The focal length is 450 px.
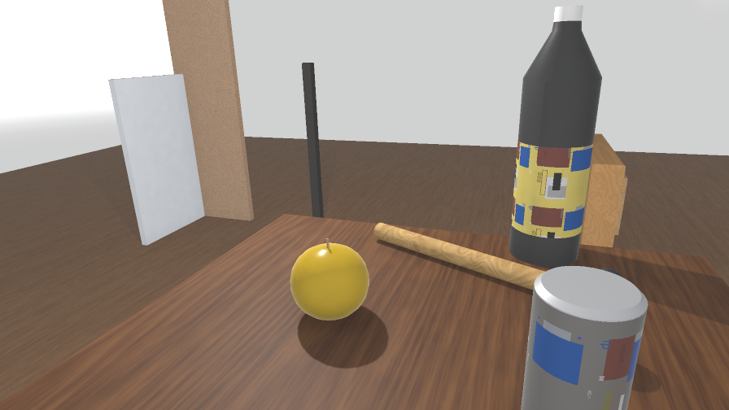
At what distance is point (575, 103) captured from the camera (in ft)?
1.675

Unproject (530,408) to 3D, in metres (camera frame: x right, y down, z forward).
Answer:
(0.115, 0.142, 0.312)

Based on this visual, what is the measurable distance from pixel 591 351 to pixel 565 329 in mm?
19

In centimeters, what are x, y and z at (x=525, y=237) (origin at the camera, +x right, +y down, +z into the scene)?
(20.9, 4.3, 58.4)

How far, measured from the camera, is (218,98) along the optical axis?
2625 millimetres

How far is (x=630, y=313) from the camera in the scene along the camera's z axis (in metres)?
0.262

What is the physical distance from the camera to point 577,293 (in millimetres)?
282

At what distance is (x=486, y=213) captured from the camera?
111.78 inches

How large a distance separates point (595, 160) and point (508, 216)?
3.739ft

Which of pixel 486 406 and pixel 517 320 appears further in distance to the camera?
pixel 517 320

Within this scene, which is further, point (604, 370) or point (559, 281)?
point (559, 281)

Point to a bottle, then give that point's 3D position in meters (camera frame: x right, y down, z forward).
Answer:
(555, 146), at (0.225, -0.069, 0.529)

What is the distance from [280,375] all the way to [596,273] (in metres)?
0.271

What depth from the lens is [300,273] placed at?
1.478 ft

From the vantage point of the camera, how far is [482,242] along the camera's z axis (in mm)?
658

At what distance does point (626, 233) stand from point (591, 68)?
2.326m

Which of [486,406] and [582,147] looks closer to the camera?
[486,406]

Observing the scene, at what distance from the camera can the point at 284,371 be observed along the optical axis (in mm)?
403
